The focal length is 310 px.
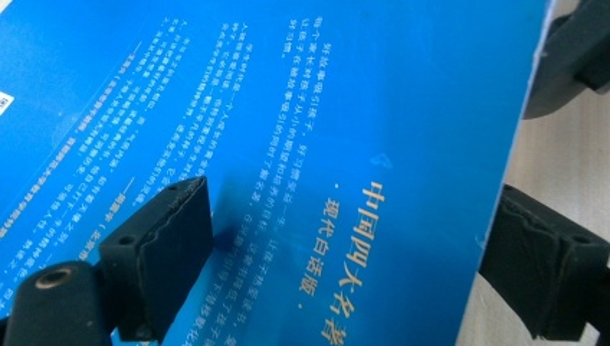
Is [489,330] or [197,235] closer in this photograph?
[197,235]

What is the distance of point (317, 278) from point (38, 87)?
0.515ft

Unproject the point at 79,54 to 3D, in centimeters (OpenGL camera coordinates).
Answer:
(-10.3, 5.4, -14.1)

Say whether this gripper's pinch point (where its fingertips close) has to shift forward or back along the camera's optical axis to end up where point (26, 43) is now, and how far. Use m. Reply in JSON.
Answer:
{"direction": "forward", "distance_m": 0.040}

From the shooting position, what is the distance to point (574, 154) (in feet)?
0.418

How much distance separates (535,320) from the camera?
0.063 m

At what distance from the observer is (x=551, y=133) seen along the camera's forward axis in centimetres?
13.2

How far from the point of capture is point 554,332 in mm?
60

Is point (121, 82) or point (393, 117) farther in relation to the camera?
point (121, 82)

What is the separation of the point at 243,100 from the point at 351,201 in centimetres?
5.0

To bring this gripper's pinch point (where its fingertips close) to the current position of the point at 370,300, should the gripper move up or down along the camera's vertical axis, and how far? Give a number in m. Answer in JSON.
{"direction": "down", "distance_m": 0.023}

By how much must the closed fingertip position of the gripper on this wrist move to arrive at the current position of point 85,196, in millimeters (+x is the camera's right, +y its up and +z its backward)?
(-92, -1, -2)

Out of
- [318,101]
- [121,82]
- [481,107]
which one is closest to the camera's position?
[481,107]

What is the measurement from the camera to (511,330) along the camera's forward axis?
108mm

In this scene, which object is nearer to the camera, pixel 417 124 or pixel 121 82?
pixel 417 124

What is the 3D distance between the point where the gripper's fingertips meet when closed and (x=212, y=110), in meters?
0.055

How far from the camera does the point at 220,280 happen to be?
0.088 metres

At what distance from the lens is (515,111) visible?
7.5 cm

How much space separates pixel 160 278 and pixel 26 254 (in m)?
0.090

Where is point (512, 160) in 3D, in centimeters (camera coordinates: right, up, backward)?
(8.7, 0.5, -13.0)

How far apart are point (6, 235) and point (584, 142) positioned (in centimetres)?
23.4

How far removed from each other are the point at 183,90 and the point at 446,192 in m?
0.104

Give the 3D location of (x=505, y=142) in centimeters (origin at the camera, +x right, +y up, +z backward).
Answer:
(4.7, 0.7, -7.2)

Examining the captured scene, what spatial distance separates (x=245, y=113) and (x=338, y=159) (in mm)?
36

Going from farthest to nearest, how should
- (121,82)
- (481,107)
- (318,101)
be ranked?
(121,82) > (318,101) > (481,107)

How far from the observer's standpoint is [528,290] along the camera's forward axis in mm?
64

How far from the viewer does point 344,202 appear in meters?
0.084
